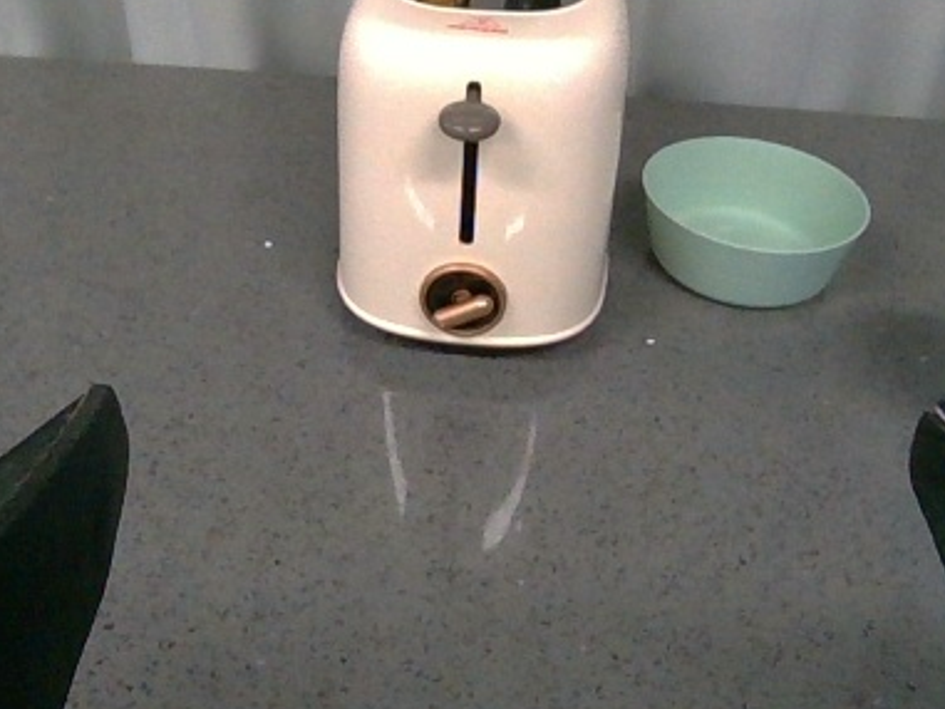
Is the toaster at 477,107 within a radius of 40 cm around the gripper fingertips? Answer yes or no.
Yes

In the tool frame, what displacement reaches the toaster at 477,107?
Right: 1.3 cm, down: 8.5 cm and forward: 27.6 cm

